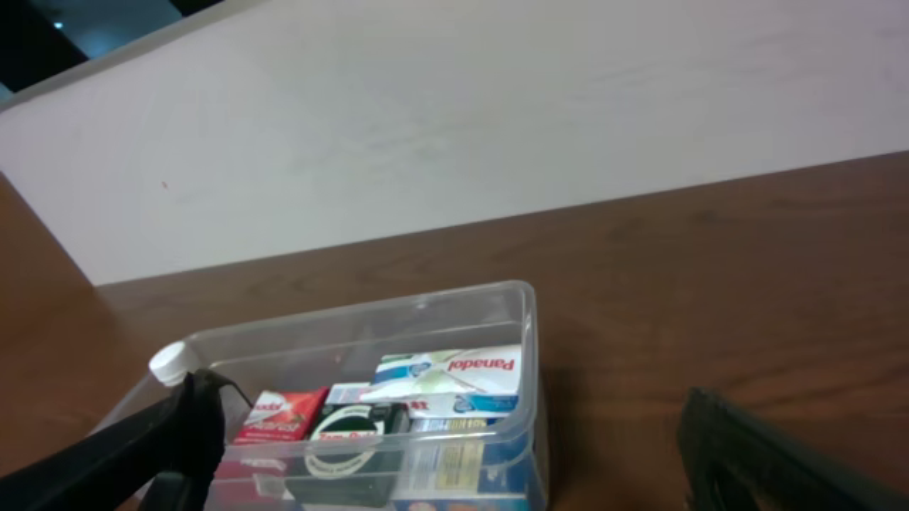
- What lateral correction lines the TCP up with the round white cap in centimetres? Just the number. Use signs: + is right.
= -21
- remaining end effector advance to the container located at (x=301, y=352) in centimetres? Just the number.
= 25
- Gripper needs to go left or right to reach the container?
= left
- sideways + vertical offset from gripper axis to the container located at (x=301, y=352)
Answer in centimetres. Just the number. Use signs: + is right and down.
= -13, 17
